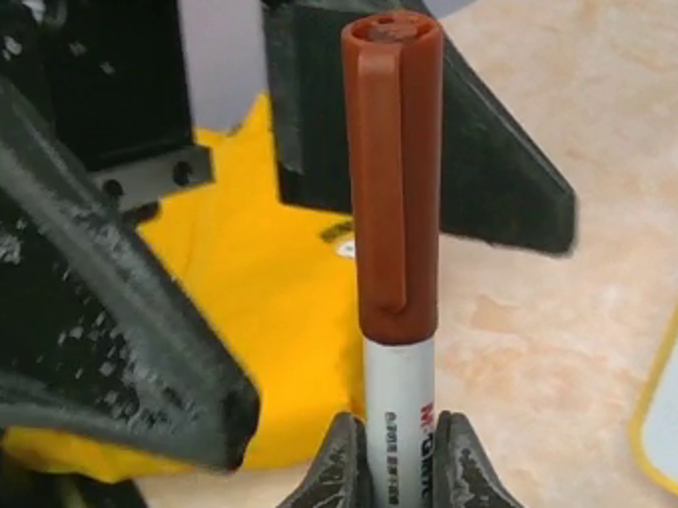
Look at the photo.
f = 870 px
Would you mind estimating how wide the marker cap is? I need it in inches.
0.4 inches
wondering how long the marker cap is
[A] 0.8 inches [B] 0.2 inches [C] 0.4 inches [D] 1.7 inches
[D]
